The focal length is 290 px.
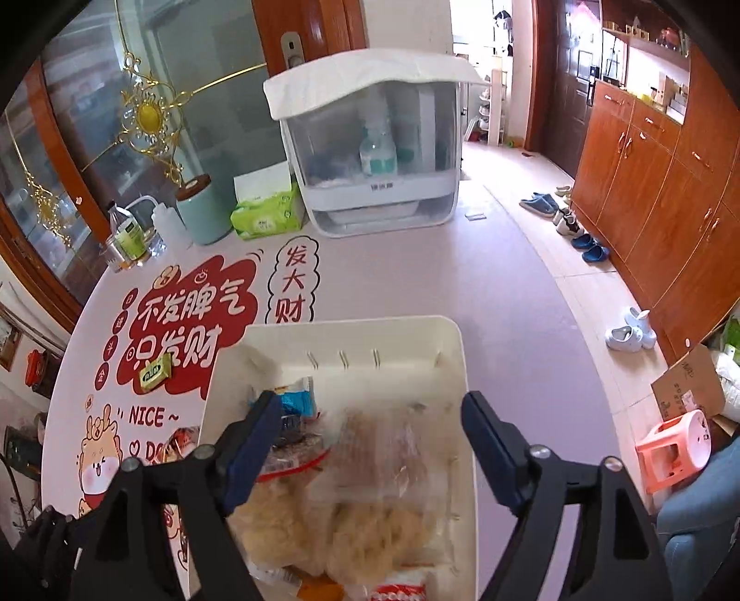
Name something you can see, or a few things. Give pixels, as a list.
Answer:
- clear printed bag (393, 443)

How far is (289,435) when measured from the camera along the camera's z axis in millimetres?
269

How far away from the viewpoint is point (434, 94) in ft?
0.916

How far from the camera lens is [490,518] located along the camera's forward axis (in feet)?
0.703

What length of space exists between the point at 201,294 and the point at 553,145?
10.088 feet

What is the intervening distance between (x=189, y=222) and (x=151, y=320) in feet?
0.712

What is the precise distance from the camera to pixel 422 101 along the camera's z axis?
0.292m

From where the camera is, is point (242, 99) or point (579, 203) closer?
point (242, 99)

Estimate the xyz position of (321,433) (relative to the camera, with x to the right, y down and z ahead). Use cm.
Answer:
(-5.3, 12.2, 28.0)

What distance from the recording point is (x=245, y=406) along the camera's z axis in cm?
28.5

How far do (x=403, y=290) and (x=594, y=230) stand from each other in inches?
70.64

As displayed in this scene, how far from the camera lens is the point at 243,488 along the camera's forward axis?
71 mm

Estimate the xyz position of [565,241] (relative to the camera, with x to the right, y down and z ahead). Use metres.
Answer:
(1.217, -0.480, 1.414)

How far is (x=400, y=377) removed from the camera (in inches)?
12.36

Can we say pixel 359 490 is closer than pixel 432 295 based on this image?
Yes

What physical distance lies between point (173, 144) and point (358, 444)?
2.244 ft

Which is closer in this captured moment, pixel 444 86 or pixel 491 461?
pixel 491 461

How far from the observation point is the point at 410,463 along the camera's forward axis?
0.240 m
